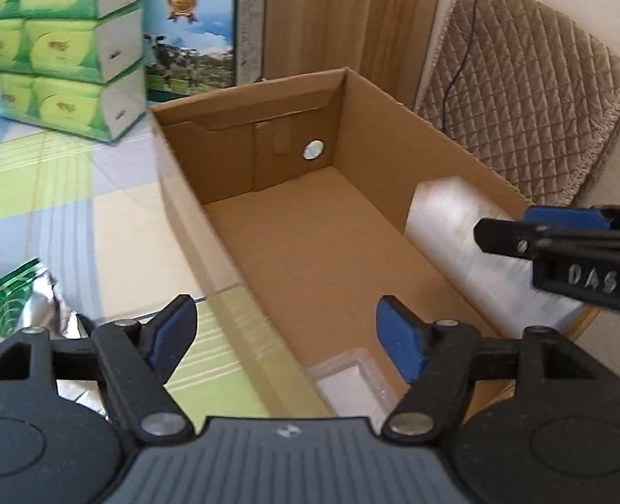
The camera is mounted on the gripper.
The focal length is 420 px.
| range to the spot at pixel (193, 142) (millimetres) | 368 |
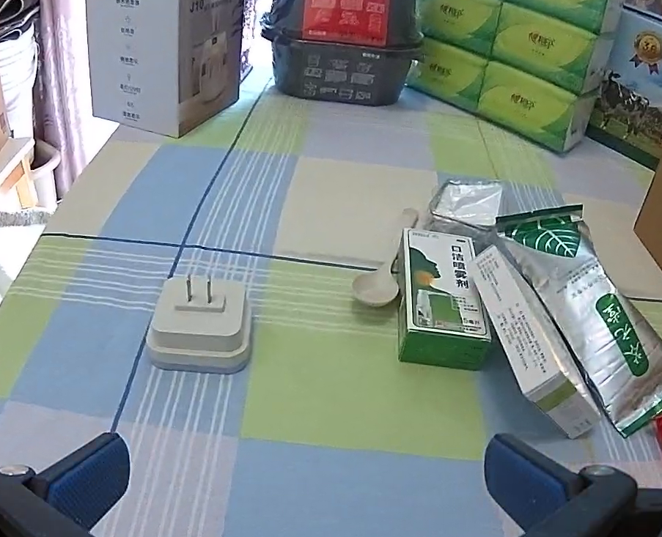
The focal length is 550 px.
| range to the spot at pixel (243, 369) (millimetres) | 332 |
